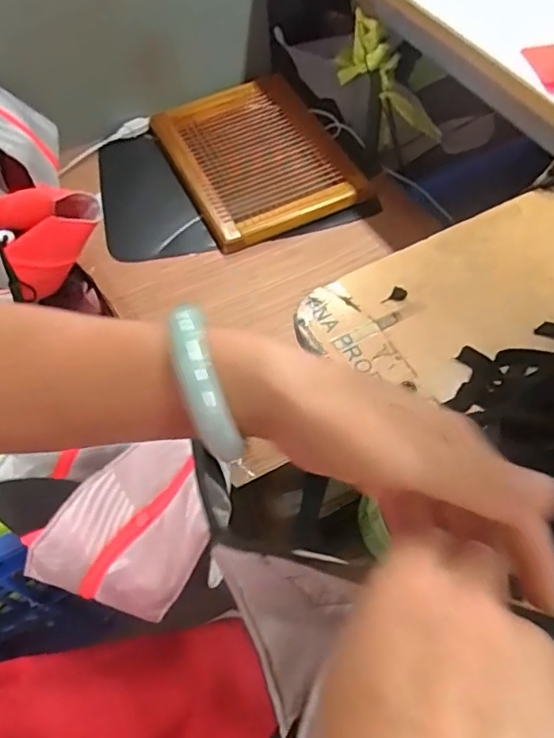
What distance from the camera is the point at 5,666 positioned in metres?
0.50

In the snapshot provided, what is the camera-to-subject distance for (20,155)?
0.80 meters

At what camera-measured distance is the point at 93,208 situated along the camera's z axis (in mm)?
733

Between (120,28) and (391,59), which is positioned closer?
(391,59)

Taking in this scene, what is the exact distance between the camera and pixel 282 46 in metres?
1.11

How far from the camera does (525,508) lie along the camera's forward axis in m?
0.18

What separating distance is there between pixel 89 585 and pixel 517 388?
0.38 m

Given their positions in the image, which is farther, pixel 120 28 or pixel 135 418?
pixel 120 28

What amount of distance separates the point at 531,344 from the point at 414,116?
0.58m

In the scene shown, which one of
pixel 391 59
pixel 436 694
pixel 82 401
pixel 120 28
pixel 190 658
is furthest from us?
pixel 120 28

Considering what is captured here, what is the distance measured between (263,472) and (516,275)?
13.20 inches

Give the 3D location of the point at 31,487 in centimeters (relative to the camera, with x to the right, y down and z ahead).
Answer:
(-23.6, 11.7, 52.4)

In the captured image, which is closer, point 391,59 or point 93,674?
point 93,674

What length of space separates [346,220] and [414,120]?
0.18 m

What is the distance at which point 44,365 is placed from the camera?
249 mm

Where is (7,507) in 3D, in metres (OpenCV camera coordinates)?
(-0.257, 0.135, 0.519)

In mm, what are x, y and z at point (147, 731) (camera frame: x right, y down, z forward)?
(-113, 314, 439)

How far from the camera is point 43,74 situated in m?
0.93

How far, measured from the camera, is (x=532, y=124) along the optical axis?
621mm

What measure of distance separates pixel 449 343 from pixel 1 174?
68.5 cm

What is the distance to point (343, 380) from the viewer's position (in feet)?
0.70

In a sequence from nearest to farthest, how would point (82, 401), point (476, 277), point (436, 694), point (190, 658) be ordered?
point (436, 694) < point (82, 401) < point (476, 277) < point (190, 658)

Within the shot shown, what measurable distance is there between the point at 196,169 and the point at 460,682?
2.747ft
